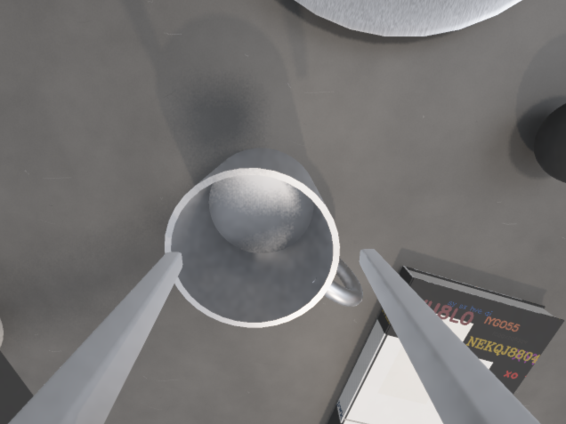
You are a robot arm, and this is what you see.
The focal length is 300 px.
Query: From where the camera is, is the spot at (346, 131) the more distant one compared to the spot at (221, 330)? Yes or no?
Result: no
Query: which is nearer, the book at (473, 319) or the spot at (268, 314)
Result: the spot at (268, 314)
Query: What's the as-the-crow-flies distance from the spot at (87, 203) to the book at (473, 319)? Answer in mm.
Result: 309 mm
Query: The mug at (258, 243) is how far from the camera? Answer in mm.
Result: 232 mm
